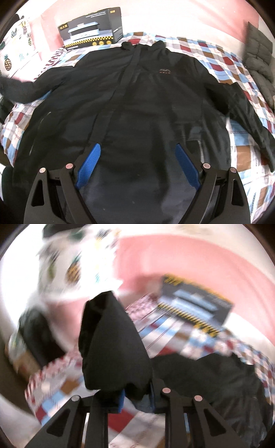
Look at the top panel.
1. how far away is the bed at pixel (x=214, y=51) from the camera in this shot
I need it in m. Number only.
0.451
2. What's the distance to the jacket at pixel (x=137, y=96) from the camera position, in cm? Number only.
22.2
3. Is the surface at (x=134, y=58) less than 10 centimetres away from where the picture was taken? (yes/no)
No.
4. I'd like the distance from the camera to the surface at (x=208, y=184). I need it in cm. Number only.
4.6
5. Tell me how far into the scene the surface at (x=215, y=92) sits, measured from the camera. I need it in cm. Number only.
19.8
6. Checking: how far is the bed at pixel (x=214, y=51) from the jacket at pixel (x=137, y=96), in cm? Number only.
67.3
